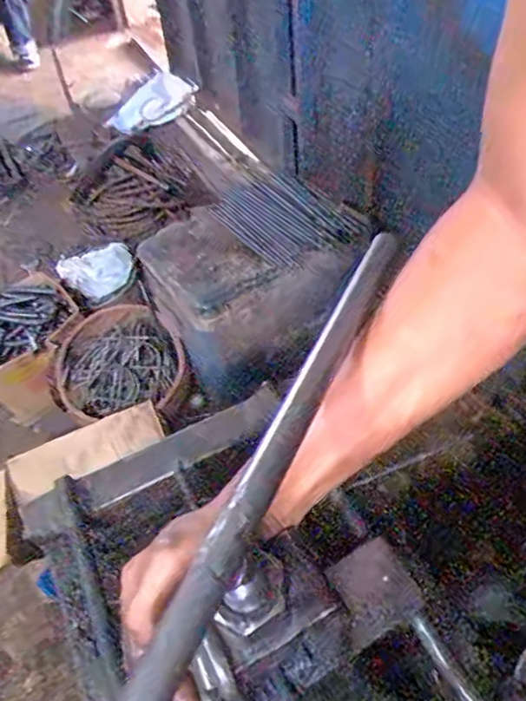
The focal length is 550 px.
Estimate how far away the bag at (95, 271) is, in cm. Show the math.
Opposite edges: (60, 278), (132, 255)
Physical size ≈ 21.4 cm
Apparent size = √((132 - 60)² + (278 - 255)²) = 76 px
Depth = focal length · physical size / apparent size = 550 · 21.4 / 76 = 154.9 cm
